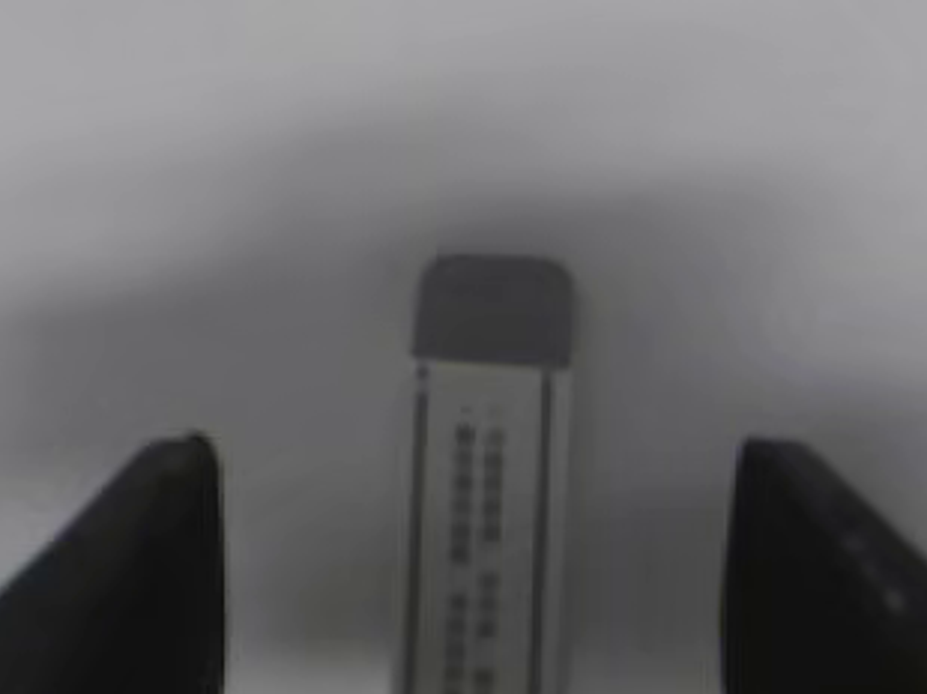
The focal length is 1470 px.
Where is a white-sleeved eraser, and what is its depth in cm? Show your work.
Pixel: (488, 608)
Edge pixels: (405, 586), (563, 595)
Size in pixels = sqrt((563 - 405)^2 + (595 - 586)^2) = 158 px
Actual size ≈ 1.5 cm
Depth = focal length * actual size / size in pixels = 1470 * 1.5 / 158 = 14.0 cm
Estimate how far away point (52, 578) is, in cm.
9.4
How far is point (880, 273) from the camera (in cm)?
14.6
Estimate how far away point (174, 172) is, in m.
0.15
